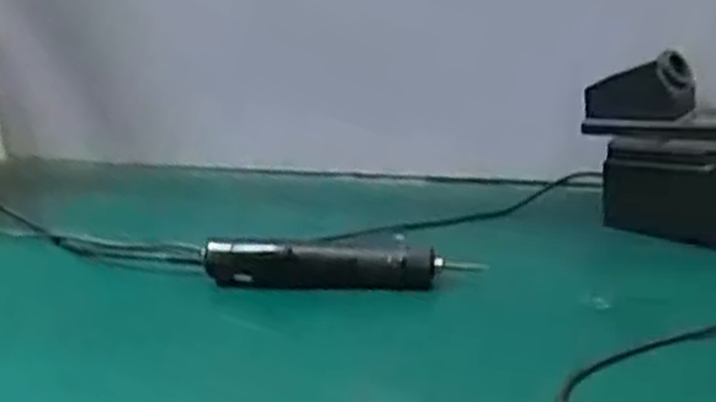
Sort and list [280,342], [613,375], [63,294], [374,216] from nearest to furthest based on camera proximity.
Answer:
1. [613,375]
2. [280,342]
3. [63,294]
4. [374,216]

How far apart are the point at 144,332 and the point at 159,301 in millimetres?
31

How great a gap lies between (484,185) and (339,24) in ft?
1.62

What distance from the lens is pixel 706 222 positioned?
79.4cm

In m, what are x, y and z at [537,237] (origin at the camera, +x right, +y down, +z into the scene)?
(0.160, 0.033, 0.829)

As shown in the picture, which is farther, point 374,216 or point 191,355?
point 374,216

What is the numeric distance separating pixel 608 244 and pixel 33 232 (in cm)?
57.3

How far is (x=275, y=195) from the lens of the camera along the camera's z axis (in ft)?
3.37

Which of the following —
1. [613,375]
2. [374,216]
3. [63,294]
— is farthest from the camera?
[374,216]

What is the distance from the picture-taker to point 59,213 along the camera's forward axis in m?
1.07

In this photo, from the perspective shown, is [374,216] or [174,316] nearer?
[174,316]

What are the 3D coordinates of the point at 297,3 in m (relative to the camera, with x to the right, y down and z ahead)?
(-0.089, -0.289, 1.381)

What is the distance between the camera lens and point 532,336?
701 mm

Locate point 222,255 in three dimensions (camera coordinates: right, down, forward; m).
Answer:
(-0.118, 0.048, 0.806)

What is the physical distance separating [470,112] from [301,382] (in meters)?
0.91

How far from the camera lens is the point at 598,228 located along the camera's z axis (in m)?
0.84

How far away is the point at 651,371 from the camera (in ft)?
2.14

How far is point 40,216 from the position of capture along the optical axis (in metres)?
1.08

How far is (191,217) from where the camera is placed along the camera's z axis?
1.04 meters

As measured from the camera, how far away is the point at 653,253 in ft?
2.62

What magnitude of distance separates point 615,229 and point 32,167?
0.75 m

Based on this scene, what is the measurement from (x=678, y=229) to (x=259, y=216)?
441 millimetres
